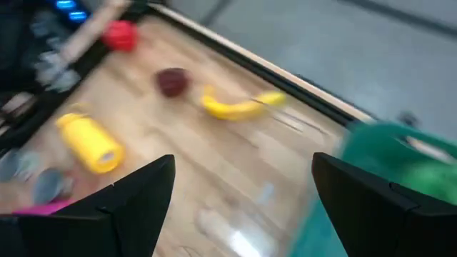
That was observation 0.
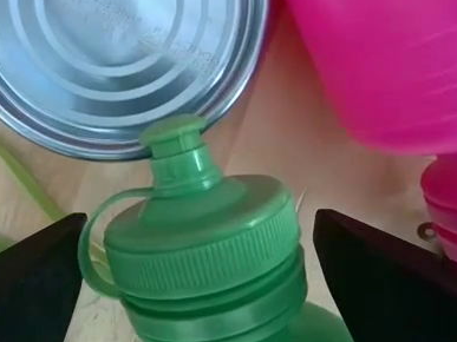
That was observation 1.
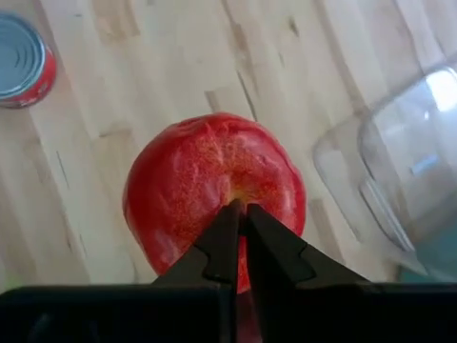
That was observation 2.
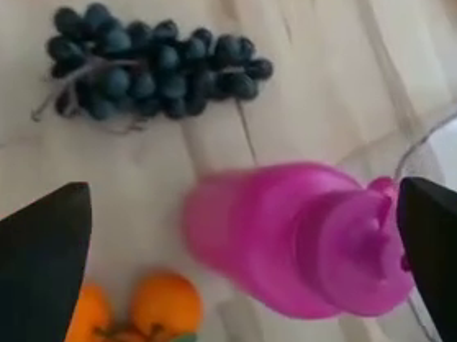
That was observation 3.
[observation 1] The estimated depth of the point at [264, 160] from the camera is 0.139m.
